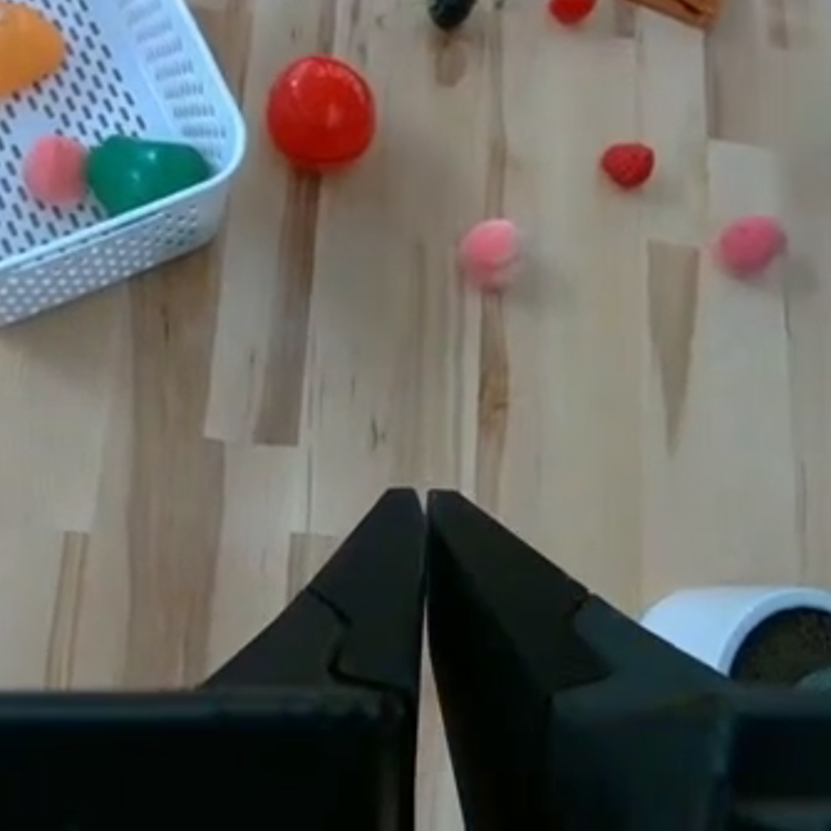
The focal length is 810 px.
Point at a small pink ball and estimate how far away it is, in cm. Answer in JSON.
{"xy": [55, 159], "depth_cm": 36.3}
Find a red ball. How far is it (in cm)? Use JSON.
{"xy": [321, 97], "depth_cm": 38.2}
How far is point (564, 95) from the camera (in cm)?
45.4
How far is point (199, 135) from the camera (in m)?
0.372
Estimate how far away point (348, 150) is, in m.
0.392
